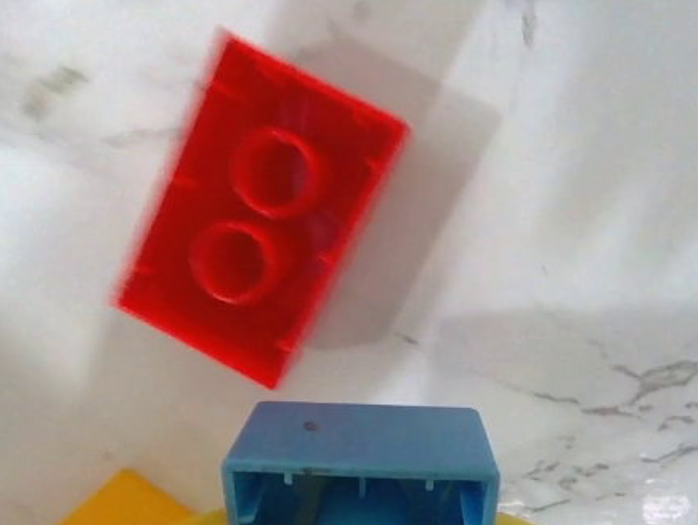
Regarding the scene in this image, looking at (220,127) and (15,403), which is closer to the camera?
(220,127)

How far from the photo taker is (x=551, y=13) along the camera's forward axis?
0.367 ft

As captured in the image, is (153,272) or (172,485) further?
(172,485)

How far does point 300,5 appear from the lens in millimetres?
118

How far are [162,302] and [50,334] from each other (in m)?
0.044

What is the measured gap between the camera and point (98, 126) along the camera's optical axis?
0.127 m

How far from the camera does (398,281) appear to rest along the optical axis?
121mm

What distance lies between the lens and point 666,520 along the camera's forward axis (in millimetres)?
118

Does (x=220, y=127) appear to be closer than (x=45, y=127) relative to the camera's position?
Yes

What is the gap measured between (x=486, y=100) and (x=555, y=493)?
0.251 feet

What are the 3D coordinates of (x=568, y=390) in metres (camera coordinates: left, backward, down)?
(-0.042, -0.118, 0.025)

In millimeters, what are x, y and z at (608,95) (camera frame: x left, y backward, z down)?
(-45, -112, -29)

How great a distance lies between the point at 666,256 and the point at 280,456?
80mm

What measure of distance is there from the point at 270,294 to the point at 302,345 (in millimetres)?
25

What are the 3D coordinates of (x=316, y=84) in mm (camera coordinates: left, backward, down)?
(5, -96, -26)

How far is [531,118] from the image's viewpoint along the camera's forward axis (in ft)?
0.374

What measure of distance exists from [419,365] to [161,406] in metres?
0.055

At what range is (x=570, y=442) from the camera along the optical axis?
0.119 meters

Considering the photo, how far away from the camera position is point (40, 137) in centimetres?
12.9

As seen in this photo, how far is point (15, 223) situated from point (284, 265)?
67 mm

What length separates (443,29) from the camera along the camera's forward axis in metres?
0.115
